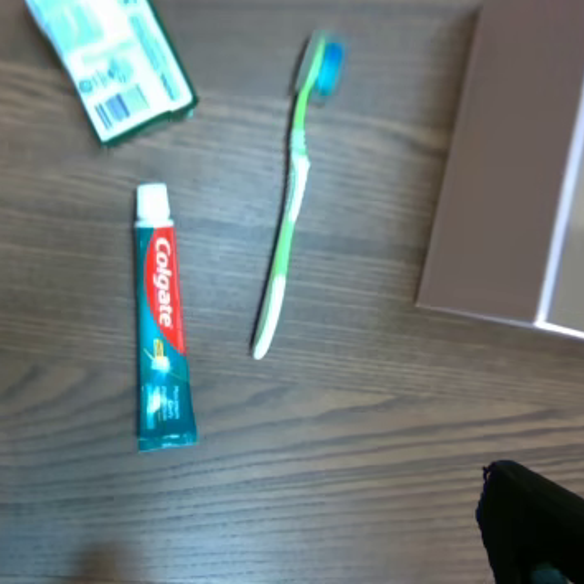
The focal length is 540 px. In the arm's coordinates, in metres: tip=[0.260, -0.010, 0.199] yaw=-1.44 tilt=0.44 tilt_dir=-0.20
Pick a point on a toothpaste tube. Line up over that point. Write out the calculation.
Toothpaste tube: pixel (159, 320)
Spot straight below the gripper: (164, 335)
Gap right in the image ≈ -0.004 m
Gap up in the image ≈ 0.009 m
Image right, in the arm's axes = (cos(yaw), sin(yaw)) = (cos(-1.44), sin(-1.44)) = (0.130, -0.991)
Image up, in the arm's axes = (-sin(yaw), cos(yaw)) = (0.991, 0.130)
Move = gap right · image right + gap up · image up = -0.004 · (0.130, -0.991) + 0.009 · (0.991, 0.130) = (0.008, 0.005) m
New position = tip + move = (0.260, -0.010) + (0.008, 0.005) = (0.268, -0.005) m
Distance to move = √(0.008² + 0.005²) = 0.009 m
Already lined up (within 0.02 m)? 0.009 < 0.02, so yes
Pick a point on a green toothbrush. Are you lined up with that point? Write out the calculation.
Green toothbrush: pixel (289, 198)
Spot straight below the gripper: (164, 335)
Gap right in the image ≈ 0.071 m
Gap up in the image ≈ 0.076 m
Image right, in the arm's axes = (cos(yaw), sin(yaw)) = (cos(-1.44), sin(-1.44)) = (0.130, -0.991)
Image up, in the arm's axes = (-sin(yaw), cos(yaw)) = (0.991, 0.130)
Move = gap right · image right + gap up · image up = 0.071 · (0.130, -0.991) + 0.076 · (0.991, 0.130) = (0.085, -0.060) m
New position = tip + move = (0.260, -0.010) + (0.085, -0.060) = (0.345, -0.070) m
Distance to move = √(0.085² + (-0.060)²) = 0.104 m
Lined up (within 0.02 m)? 0.104 ≥ 0.02, so no
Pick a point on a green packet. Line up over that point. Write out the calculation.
Green packet: pixel (109, 56)
Spot straight below the gripper: (164, 335)
Gap right in the image ≈ -0.030 m
Gap up in the image ≈ 0.142 m
Image right, in the arm's axes = (cos(yaw), sin(yaw)) = (cos(-1.44), sin(-1.44)) = (0.130, -0.991)
Image up, in the arm's axes = (-sin(yaw), cos(yaw)) = (0.991, 0.130)
Move = gap right · image right + gap up · image up = -0.030 · (0.130, -0.991) + 0.142 · (0.991, 0.130) = (0.137, 0.048) m
New position = tip + move = (0.260, -0.010) + (0.137, 0.048) = (0.397, 0.038) m
Distance to move = √(0.137² + 0.048²) = 0.145 m
Already lined up (within 0.02 m)? 0.145 ≥ 0.02, so no
